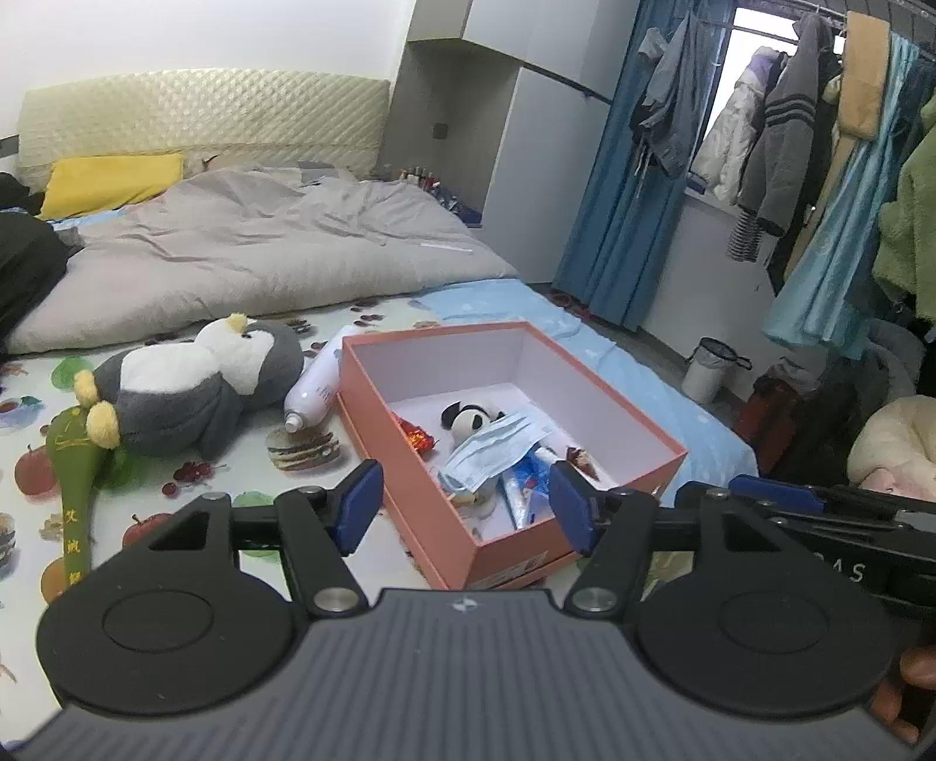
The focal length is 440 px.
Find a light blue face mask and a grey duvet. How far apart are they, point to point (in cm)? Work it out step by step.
Light blue face mask: pixel (498, 448), depth ~ 52.1 cm
Grey duvet: pixel (264, 252), depth ~ 77.8 cm
Difference across the image ~ 54.6 cm
Depth difference = 77.8 - 52.1 = 25.7 cm
Straight-line distance = sqrt(difference across the image**2 + depth difference**2) = sqrt(54.6**2 + 25.7**2) = 60.3 cm
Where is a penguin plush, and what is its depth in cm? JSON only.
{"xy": [188, 387], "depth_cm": 42.7}
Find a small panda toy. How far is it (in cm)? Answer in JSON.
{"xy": [468, 419], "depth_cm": 54.2}
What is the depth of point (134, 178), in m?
1.211
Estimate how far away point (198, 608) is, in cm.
5.0
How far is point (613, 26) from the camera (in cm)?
175.2
